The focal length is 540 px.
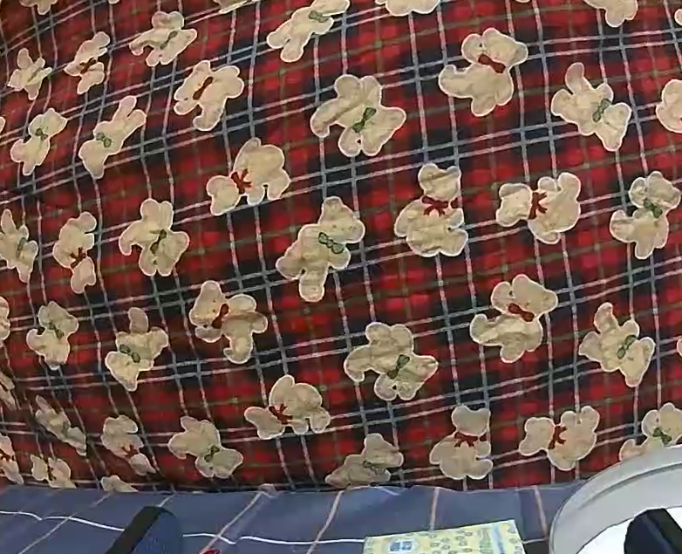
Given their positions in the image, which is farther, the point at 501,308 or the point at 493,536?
the point at 501,308

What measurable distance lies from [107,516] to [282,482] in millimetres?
184

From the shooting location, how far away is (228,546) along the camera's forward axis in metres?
0.39

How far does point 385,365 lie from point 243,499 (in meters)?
0.19

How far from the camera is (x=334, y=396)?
1.508 feet

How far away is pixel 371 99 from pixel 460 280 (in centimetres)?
16.7

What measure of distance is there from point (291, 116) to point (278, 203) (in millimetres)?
76

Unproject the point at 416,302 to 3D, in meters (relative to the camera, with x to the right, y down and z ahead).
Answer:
(0.062, 0.021, 0.439)

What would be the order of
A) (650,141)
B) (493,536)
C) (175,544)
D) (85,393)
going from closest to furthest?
1. (175,544)
2. (493,536)
3. (650,141)
4. (85,393)

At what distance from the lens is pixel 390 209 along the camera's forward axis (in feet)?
1.43

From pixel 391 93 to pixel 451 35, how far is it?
73 mm

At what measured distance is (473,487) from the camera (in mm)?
459

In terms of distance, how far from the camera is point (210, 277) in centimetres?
46.4

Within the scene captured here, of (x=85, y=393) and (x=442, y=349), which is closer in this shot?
(x=442, y=349)

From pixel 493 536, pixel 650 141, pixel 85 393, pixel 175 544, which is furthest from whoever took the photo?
pixel 85 393

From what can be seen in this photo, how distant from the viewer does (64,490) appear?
0.54 meters

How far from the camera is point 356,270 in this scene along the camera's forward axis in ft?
1.46

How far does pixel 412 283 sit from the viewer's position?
43.8 centimetres

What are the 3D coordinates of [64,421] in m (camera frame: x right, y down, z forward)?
(-0.314, 0.149, 0.530)

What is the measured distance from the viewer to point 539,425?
0.44 m

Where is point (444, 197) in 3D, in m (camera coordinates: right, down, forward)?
(0.083, -0.066, 0.428)

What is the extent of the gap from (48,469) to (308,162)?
487 millimetres

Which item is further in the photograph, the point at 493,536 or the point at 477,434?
the point at 477,434
